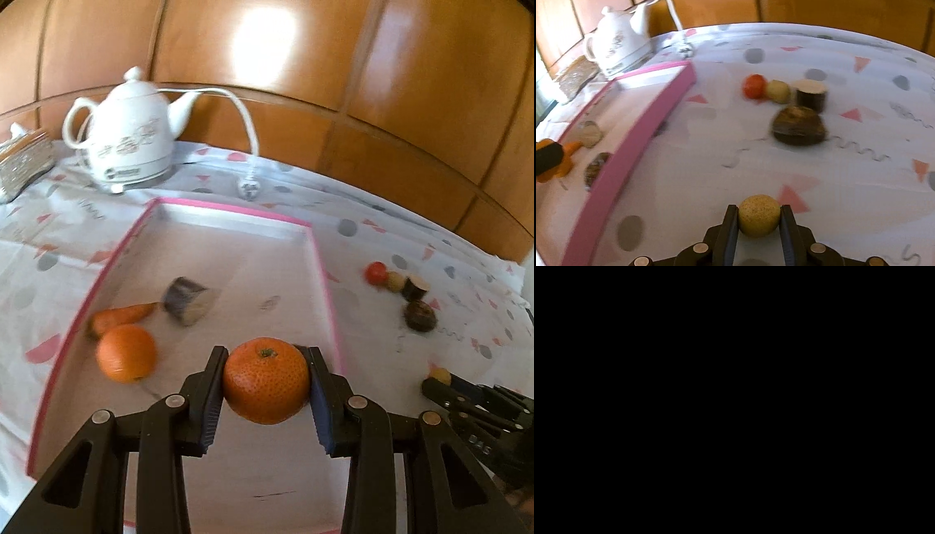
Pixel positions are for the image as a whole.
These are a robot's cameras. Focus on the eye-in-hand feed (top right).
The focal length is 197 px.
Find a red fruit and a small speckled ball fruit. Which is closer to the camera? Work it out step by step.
Red fruit: at (754, 85), depth ≈ 20.6 cm
Small speckled ball fruit: at (760, 215), depth ≈ 10.5 cm
Comparison: 10.5 < 20.6
Answer: small speckled ball fruit
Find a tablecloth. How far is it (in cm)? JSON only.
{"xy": [875, 190], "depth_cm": 13.5}
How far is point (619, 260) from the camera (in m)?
0.108
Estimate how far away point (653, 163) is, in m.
0.167
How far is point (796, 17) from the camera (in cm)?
33.7
